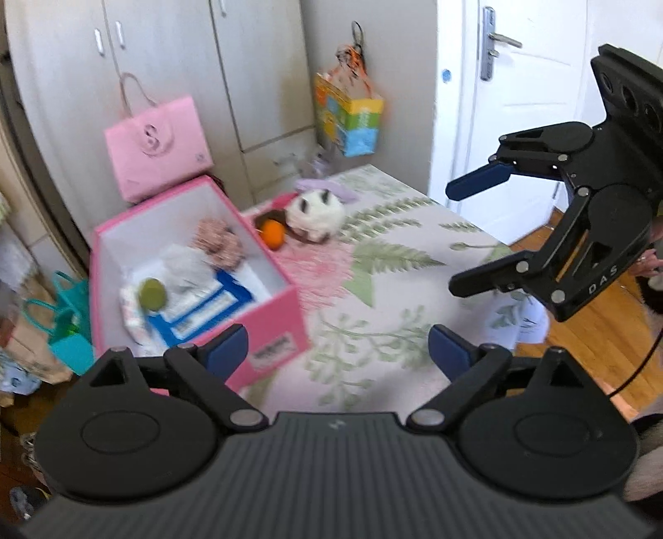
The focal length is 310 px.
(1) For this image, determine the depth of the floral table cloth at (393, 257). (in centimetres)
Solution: 44.2 cm
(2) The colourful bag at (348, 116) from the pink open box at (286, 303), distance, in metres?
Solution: 0.732 m
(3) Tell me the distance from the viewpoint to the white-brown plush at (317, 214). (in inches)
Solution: 17.2 in
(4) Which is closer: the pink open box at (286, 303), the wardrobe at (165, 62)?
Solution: the pink open box
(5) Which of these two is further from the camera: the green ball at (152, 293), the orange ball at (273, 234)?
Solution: the orange ball
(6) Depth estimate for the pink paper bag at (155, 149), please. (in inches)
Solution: 31.8 in
